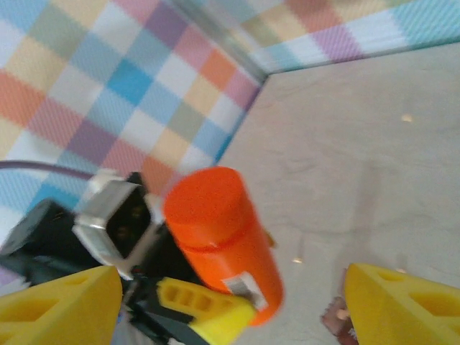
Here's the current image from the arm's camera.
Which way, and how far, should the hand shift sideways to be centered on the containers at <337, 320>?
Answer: About 13.0 centimetres to the right.
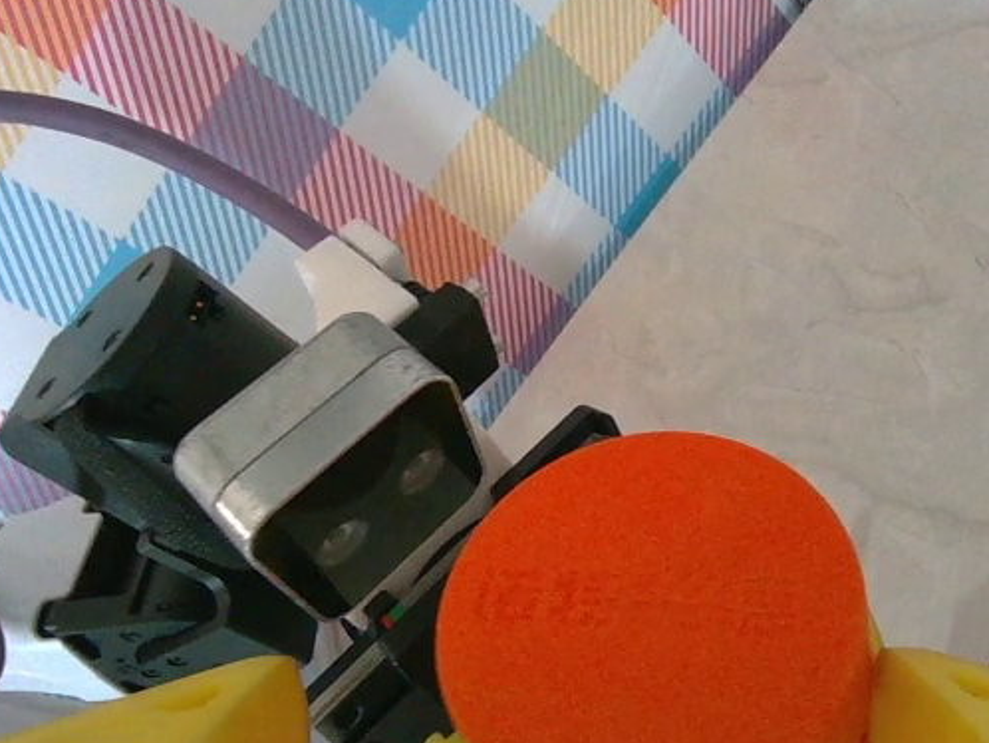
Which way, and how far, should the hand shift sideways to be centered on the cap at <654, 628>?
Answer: About 0.8 centimetres to the right.
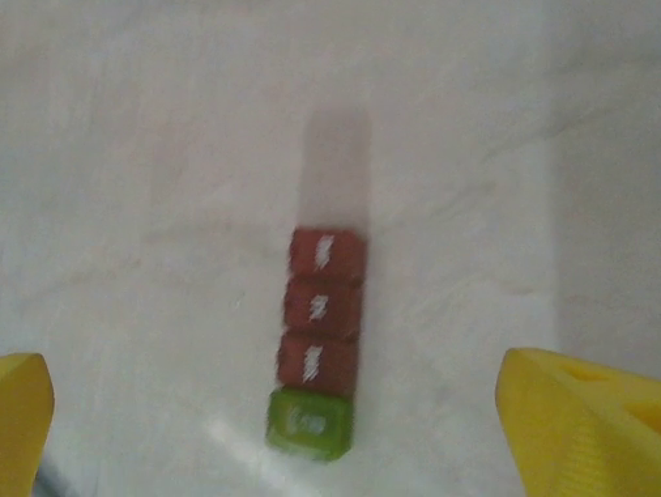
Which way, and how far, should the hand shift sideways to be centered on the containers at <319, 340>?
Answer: About 2.7 centimetres to the right.
